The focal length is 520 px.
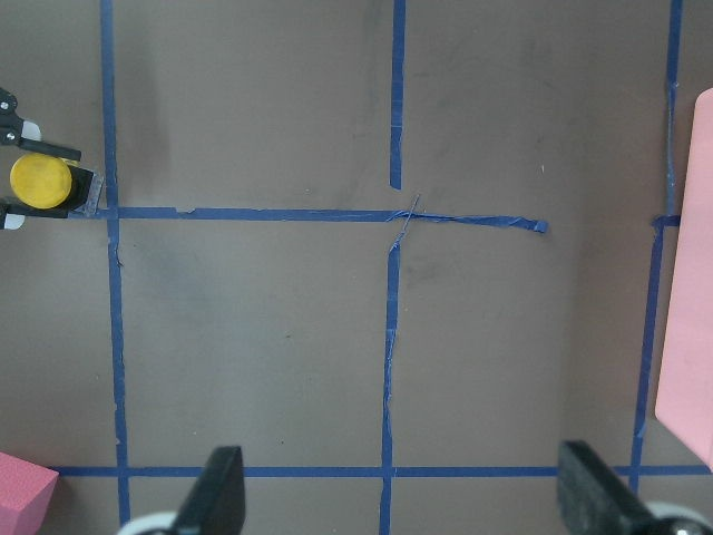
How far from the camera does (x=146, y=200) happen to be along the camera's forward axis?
0.44m

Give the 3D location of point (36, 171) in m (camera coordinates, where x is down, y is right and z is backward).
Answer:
(-0.069, -0.224, -0.360)

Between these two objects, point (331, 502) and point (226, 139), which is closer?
point (226, 139)

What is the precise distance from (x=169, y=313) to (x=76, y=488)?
0.624 ft

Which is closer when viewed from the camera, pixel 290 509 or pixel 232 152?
pixel 232 152

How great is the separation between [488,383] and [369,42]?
1.036ft

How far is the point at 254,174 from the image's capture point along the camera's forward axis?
0.44m

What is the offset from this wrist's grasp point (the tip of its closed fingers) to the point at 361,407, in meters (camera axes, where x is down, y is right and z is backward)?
(0.068, -0.009, -0.312)

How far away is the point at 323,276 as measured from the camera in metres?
0.46

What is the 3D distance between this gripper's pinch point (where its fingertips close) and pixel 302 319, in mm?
306

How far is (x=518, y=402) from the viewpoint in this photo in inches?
18.73

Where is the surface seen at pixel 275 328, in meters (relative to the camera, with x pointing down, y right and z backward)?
(0.052, -0.073, -0.460)

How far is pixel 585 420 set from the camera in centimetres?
48.0

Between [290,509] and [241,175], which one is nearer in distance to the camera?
[241,175]

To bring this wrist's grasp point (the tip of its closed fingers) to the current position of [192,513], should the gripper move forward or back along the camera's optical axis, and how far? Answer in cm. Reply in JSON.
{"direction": "back", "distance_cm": 4.8}

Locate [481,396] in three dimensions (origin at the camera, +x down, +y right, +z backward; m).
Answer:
(0.116, 0.113, -0.474)

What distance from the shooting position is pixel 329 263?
0.45 metres

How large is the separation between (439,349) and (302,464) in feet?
0.54

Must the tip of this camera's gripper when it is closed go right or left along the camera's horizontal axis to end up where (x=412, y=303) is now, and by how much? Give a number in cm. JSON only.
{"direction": "right", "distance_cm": 3.7}

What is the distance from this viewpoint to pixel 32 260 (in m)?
0.45

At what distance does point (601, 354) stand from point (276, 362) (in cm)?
29.5

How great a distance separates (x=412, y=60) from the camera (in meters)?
0.43

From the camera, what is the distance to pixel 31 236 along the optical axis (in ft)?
1.46

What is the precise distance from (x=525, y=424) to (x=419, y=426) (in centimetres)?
9.8

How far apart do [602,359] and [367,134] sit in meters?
0.29
